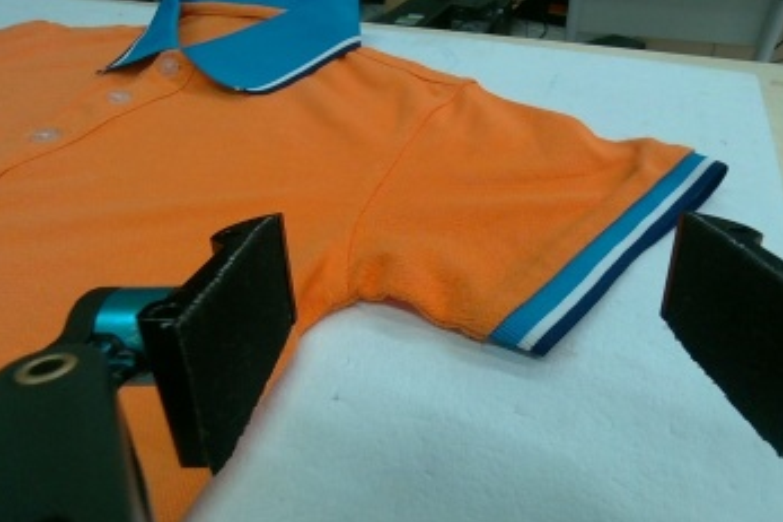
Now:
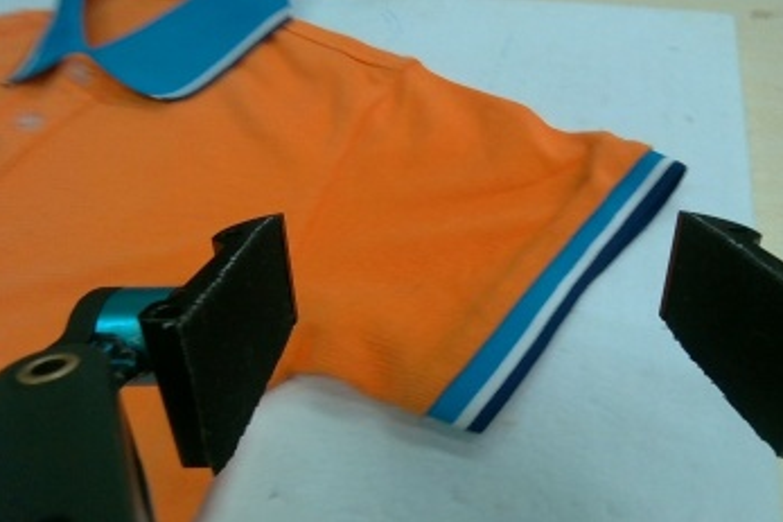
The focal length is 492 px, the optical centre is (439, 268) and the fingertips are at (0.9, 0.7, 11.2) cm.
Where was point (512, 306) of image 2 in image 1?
[570, 259]
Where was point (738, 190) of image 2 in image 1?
[775, 196]
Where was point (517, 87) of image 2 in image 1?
[566, 108]
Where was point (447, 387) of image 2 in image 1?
[514, 312]
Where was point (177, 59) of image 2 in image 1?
[259, 62]
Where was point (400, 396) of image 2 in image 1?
[468, 315]
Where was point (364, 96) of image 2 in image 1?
[426, 102]
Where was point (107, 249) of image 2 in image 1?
[181, 195]
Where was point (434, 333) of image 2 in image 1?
[498, 272]
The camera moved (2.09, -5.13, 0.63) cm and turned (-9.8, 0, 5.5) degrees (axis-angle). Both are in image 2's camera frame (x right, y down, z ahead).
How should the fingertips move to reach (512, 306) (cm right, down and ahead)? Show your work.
Match in image 1: (570, 259)
Lens distortion: small
Without the rotation = (570, 259) rotated by (9.8, 0, -5.5) degrees = (567, 161)
Parallax in y = 161 − 306 = -145 px
Pixels from centre = 161 − 268 = -107 px
Depth = (focal length × move down − pixels from centre × move ahead) / parallax = (492 × (-5.13) − (-107) × 0.63) / (-145) = (-2523.96 − (-67.41)) / (-145) = -2456.55 / (-145) = 16.9 cm
Right of the camera = (x − centre x) × depth / focal length = (512 − 439) × 16.9 / 492 = 2.5 cm
Down from the camera = (y − centre y) × depth / focal length = (306 − 268) × 16.9 / 492 = 1.3 cm
Offset = (right, down, depth) − fingertips = (2.5, 1.3, 16.9) − (0.9, 0.7, 11.2) = (1.6, 0.6, 5.7) cm
Is that point where the fingertips would close? no
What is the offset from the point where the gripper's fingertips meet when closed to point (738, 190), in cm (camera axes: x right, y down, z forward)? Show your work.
Match in image 1: (775, 196)
Lens distortion: small
Without the rotation = (775, 196) rotated by (9.8, 0, -5.5) degrees = (778, 73)
Parallax in y = 73 − 190 = -117 px
Pixels from centre = 73 − 268 = -195 px
Depth = (focal length × move down − pixels from centre × move ahead) / parallax = (492 × (-5.13) − (-195) × 0.63) / (-117) = (-2523.96 − (-122.85)) / (-117) = -2401.11 / (-117) = 20.5 cm
Right of the camera ≈ 12.6 cm
Down from the camera ≈ -3.2 cm
Offset = (right, down, depth) − fingertips = (12.6, -3.2, 20.5) − (0.9, 0.7, 11.2) = (11.7, -3.9, 9.3) cm
Is that point where the fingertips would close? no
